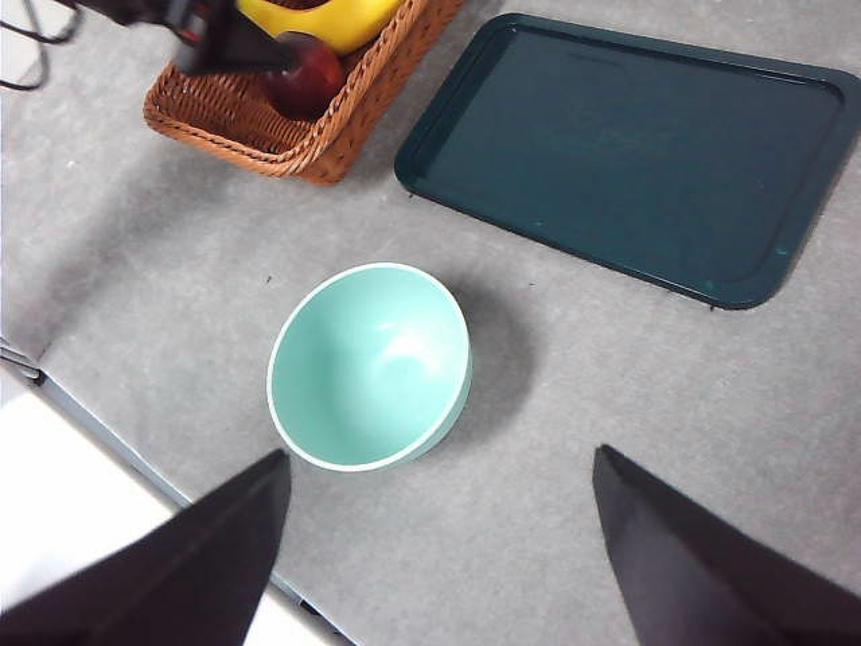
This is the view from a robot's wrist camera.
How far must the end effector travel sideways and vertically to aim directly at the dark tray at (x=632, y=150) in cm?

Move 12.1 cm right and 3.4 cm up to align with the dark tray at (x=632, y=150).

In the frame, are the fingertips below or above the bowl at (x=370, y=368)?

The fingertips appear below the bowl at (x=370, y=368) in the frame.

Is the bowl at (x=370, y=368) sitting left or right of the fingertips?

It's left for the bowl at (x=370, y=368).

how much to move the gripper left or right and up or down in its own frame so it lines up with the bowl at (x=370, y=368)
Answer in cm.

To line the gripper up with the bowl at (x=370, y=368) in its own frame, it should move 4.5 cm left and 9.3 cm down.

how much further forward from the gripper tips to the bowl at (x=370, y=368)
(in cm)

24.0 cm ahead.

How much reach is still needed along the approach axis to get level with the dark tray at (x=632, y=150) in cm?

The dark tray at (x=632, y=150): 29.4 cm.

